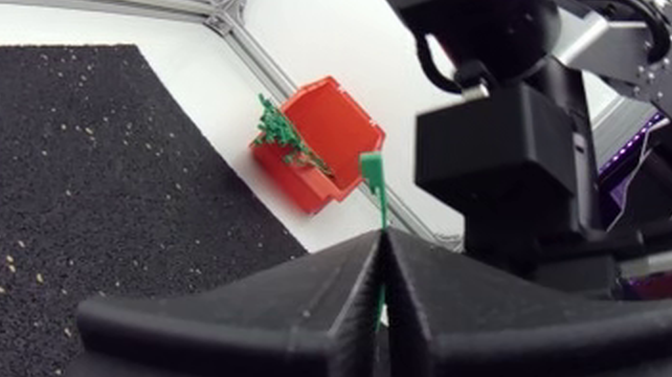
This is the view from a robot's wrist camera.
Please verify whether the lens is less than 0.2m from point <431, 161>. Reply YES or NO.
YES
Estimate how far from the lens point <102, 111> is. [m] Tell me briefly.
Point <102, 111> sits 0.378m from the camera.
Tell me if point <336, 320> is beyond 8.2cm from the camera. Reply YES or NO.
NO
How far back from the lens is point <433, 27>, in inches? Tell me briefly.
From the lens, point <433, 27> is about 7.1in away.
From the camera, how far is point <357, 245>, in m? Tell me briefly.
The distance from the camera to point <357, 245> is 0.092m.
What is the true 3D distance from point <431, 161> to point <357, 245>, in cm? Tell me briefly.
Going straight from point <431, 161> to point <357, 245> covers 5.6cm.
